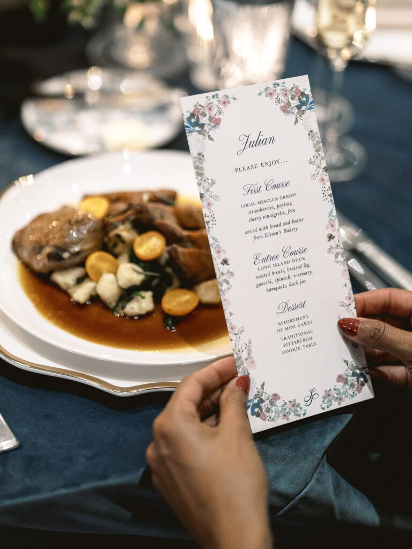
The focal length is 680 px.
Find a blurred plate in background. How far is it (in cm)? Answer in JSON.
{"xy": [103, 111], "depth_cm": 72.6}
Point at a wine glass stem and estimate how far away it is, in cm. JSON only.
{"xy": [333, 95], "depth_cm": 79.2}
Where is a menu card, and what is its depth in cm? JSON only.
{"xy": [277, 249], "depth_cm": 42.1}
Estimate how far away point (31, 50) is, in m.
0.83
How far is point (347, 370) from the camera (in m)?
0.44
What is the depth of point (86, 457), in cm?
44.0
